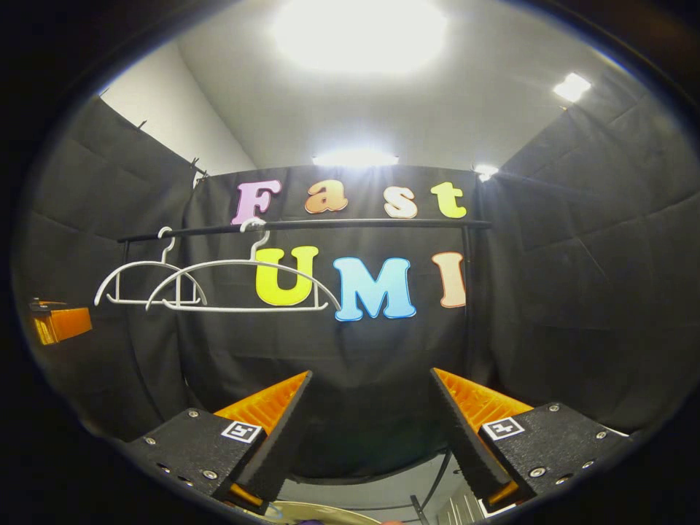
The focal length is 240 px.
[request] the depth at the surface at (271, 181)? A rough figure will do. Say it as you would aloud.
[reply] One thousand two hundred forty-seven millimetres
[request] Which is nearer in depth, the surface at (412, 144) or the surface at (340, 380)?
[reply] The surface at (340, 380)
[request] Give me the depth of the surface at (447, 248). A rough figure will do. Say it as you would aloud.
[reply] One thousand fifty-three millimetres
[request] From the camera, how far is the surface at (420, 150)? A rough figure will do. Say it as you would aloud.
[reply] Two thousand six hundred seventeen millimetres
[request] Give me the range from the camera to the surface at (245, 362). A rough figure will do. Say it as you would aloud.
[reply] Eight hundred thirty-eight millimetres
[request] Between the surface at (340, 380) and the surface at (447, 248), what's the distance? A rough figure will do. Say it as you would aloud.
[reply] Eight hundred twenty-nine millimetres
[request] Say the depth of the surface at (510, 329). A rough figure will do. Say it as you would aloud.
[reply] Seven hundred sixty-five millimetres
